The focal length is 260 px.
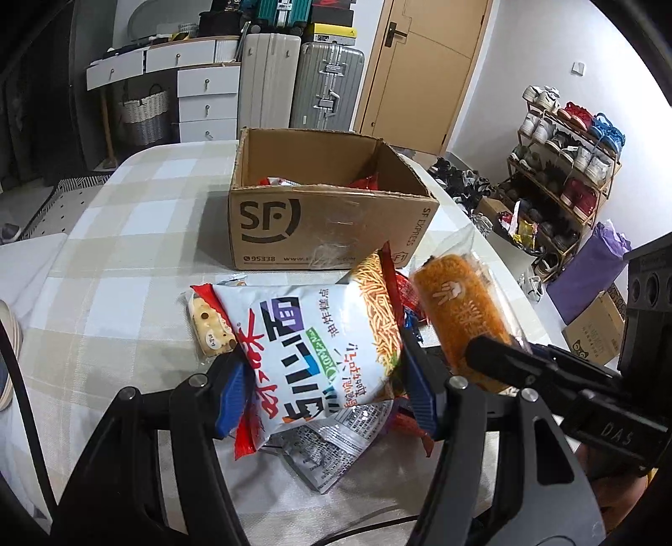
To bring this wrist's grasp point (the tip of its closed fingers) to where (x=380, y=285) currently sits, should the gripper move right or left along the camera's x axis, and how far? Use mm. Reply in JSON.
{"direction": "right", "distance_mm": 22}

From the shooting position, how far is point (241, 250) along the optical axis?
264 millimetres

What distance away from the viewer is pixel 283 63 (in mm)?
1142

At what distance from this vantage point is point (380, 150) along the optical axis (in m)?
0.371

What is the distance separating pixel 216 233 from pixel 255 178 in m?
0.119

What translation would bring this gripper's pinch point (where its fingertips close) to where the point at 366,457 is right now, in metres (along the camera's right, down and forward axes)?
(0.031, 0.126, 0.039)

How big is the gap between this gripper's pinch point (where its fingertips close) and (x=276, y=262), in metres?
0.169

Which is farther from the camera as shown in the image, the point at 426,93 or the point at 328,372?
the point at 426,93

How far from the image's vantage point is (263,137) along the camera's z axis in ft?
1.120

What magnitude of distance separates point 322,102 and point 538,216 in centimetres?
164.9

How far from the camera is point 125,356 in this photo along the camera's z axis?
0.605ft

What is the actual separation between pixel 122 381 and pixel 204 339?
0.338 ft

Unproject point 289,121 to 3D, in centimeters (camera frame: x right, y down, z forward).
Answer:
(-26.0, -92.5, 146.9)

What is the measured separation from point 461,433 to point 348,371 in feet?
0.156

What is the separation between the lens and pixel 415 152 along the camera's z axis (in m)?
2.457

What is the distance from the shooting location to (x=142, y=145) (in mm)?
1314

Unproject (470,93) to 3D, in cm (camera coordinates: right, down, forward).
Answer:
(151.2, -184.1, 200.3)

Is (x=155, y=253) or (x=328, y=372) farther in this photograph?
(x=155, y=253)

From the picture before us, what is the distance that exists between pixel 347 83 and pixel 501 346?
1.699m

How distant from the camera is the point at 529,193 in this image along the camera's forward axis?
4.780 feet

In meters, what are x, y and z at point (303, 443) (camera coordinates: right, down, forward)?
(-0.020, 0.136, 0.161)

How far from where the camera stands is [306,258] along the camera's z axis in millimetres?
289

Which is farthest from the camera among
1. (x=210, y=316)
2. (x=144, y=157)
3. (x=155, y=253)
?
(x=144, y=157)

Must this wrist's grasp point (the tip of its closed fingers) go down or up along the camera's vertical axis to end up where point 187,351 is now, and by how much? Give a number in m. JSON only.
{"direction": "down", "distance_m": 0.048}

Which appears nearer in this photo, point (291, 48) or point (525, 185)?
point (291, 48)

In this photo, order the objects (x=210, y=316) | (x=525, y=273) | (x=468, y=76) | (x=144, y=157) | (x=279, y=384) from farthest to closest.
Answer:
(x=468, y=76)
(x=525, y=273)
(x=144, y=157)
(x=210, y=316)
(x=279, y=384)

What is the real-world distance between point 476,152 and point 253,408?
287.3 cm
